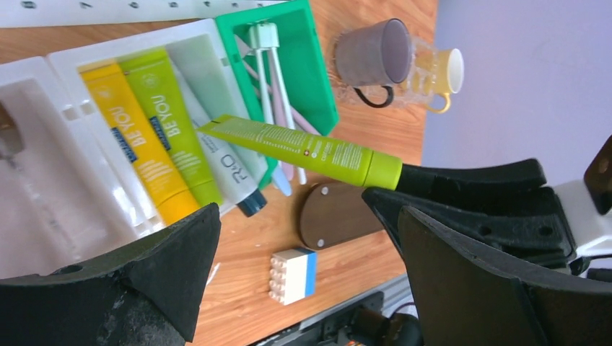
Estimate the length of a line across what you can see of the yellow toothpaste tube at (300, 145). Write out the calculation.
Real size ≈ 2.3 cm
Endpoints: (295, 164), (305, 133)
Size in the image = √((305 - 295)² + (164 - 133)²) = 33 px
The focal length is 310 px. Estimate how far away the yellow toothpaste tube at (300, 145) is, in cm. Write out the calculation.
Distance from the camera = focal length · real size / size in the image = 310 · 2.3 / 33 = 21.6 cm
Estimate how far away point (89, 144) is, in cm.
20.0
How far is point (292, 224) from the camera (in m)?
0.458
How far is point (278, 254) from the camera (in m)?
0.434
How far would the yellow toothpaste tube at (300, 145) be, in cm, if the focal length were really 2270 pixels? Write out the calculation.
Distance from the camera = focal length · real size / size in the image = 2270 · 2.3 / 33 = 158.2 cm
